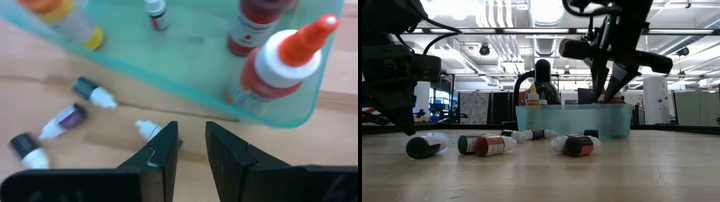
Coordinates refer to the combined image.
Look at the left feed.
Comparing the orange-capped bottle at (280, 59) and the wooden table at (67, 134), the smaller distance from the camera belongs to the orange-capped bottle.
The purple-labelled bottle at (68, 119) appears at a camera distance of 17.7 centimetres.
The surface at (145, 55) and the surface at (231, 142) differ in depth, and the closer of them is the surface at (231, 142).
